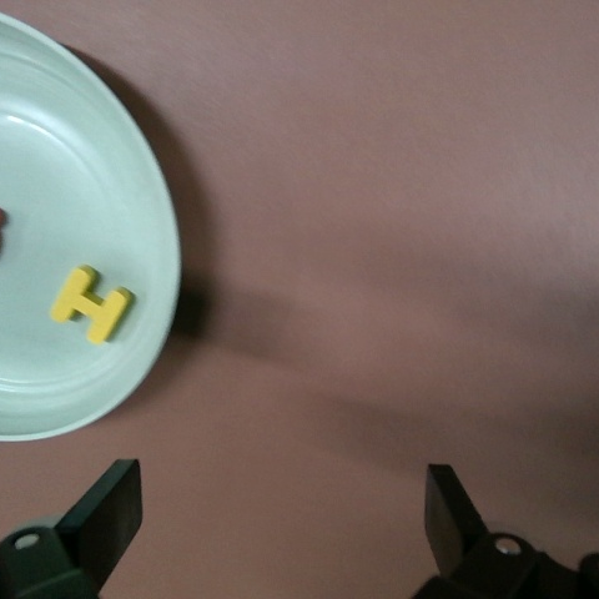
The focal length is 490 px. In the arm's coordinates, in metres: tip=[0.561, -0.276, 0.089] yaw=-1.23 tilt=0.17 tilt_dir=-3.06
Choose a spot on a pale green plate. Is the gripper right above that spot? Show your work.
Pale green plate: pixel (18, 130)
Going straight down, the gripper lands at: (302, 377)
Offset right in the picture ≈ -0.131 m
Offset up in the picture ≈ 0.127 m
Picture right, in the arm's axes = (cos(yaw), sin(yaw)) = (cos(-1.23), sin(-1.23)) = (0.334, -0.942)
Picture up, in the arm's axes = (-sin(yaw), cos(yaw)) = (0.942, 0.334)
Move = offset right * picture right + offset up * picture up = -0.131 * (0.334, -0.942) + 0.127 * (0.942, 0.334) = (0.076, 0.166) m
Target = tip + move = (0.561, -0.276) + (0.076, 0.166) = (0.637, -0.110) m
Length of the move = sqrt(0.076^2 + 0.166^2) = 0.183 m
Lined up (within 0.02 m)? 0.183 >= 0.02, so no
